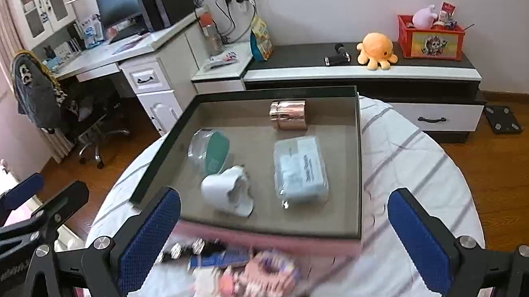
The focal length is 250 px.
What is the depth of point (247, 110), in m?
0.424
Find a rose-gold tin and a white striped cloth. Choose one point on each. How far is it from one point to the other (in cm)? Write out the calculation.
Rose-gold tin: pixel (288, 115), depth ≈ 36.4 cm
White striped cloth: pixel (412, 166), depth ≈ 29.0 cm
Difference across the image ≈ 17.5 cm
Depth difference = 36.4 - 29.0 = 7.4 cm
Total distance = √(difference across the image² + depth difference²) = √(17.5² + 7.4²) = 19.0 cm
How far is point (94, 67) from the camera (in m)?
1.136
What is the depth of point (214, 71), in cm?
125.5
